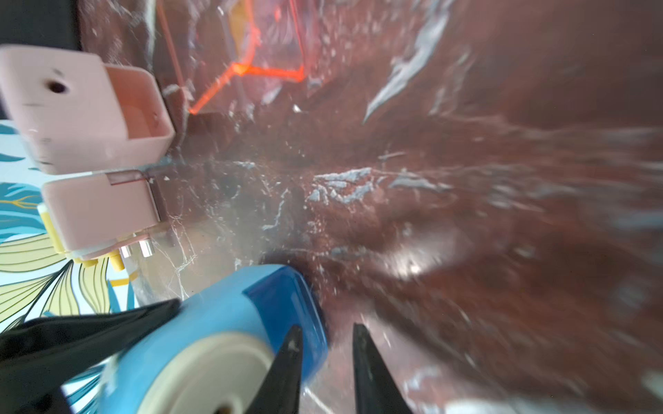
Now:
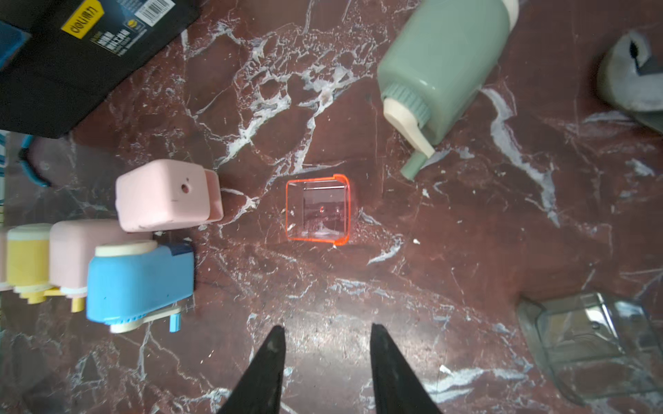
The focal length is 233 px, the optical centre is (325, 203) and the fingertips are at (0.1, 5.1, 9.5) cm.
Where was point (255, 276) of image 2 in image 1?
[224, 207]
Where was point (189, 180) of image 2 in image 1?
[64, 74]
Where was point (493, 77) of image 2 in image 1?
out of view
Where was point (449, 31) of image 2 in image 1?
out of view
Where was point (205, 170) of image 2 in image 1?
[115, 66]
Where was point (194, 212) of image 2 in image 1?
[90, 122]
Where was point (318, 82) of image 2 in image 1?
out of view
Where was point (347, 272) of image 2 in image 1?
[329, 156]
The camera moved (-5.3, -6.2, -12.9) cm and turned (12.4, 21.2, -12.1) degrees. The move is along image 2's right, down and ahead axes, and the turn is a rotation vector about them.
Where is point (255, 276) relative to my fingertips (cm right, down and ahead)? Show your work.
In image 1: (224, 207)
Lens distortion: small
Corrected for the turn = (224, 207) rotated by (-12.4, -21.2, 12.1) degrees = (87, 228)
Parallax in x = 87 − 255 = -168 px
Pixels from centre = 87 − 325 = -238 px
Depth = (focal length × move right − pixels from centre × move ahead) / parallax = (233 × (-5.3) − (-238) × (-12.9)) / (-168) = (-1234.9 − 3070.2) / (-168) = -4305.1 / (-168) = 25.6 cm
Right of the camera ≈ -7.8 cm
Down from the camera ≈ 7.5 cm
Offset = (right, down, depth) − fingertips = (-7.8, 7.5, 25.6) − (0.1, 5.1, 9.5) = (-7.9, 2.4, 16.1) cm
Between the fingers? no
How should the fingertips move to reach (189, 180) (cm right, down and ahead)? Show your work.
In image 1: (64, 74)
Lens distortion: small
Corrected for the turn = (64, 74) rotated by (-12.4, -21.2, 12.1) degrees = (-128, -15)
Parallax in x = -128 − 189 = -317 px
Pixels from centre = -128 − 325 = -453 px
Depth = (focal length × move right − pixels from centre × move ahead) / parallax = (233 × (-5.3) − (-453) × (-12.9)) / (-317) = (-1234.9 − 5843.7) / (-317) = -7078.6 / (-317) = 22.3 cm
Right of the camera = (x − centre x) × depth / focal length = (189 − 325) × 22.3 / 233 = -13.0 cm
Down from the camera = (y − centre y) × depth / focal length = (180 − 203) × 22.3 / 233 = -2.2 cm
Offset = (right, down, depth) − fingertips = (-13.0, -2.2, 22.3) − (0.1, 5.1, 9.5) = (-13.1, -7.3, 12.8) cm
Between the fingers? no
